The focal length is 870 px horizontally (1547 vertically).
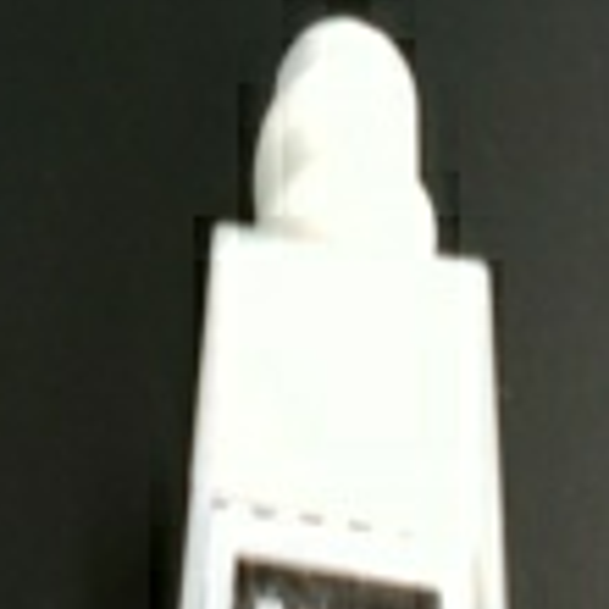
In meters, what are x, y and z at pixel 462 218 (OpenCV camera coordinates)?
(0.025, -0.008, 0.140)

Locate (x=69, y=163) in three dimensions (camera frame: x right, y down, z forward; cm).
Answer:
(-3.8, -1.3, 13.9)

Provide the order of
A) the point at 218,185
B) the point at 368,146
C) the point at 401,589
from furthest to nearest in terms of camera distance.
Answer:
the point at 218,185, the point at 368,146, the point at 401,589

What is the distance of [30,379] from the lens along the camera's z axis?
12.5cm

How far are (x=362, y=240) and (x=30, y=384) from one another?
0.052 metres

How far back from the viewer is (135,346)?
12.8cm

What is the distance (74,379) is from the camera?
0.126 meters

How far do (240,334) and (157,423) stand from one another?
3.6 cm

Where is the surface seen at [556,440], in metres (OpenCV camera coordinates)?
(0.036, 0.011, 0.128)

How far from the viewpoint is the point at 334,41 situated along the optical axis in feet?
0.383

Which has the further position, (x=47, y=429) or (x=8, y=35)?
(x=8, y=35)

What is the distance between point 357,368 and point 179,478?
39mm

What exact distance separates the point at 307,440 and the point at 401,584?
1.2cm

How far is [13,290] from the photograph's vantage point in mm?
130

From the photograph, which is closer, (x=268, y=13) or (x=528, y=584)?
(x=528, y=584)

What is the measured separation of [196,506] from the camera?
0.086 metres

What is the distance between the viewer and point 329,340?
92mm

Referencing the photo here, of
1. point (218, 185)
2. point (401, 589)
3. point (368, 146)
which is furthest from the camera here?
point (218, 185)

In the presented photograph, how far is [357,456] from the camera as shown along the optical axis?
8.8cm

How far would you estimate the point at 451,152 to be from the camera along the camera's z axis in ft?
0.475

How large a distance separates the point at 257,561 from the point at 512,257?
0.069 meters

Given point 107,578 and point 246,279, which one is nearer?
point 246,279

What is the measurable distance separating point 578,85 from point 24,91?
94 mm
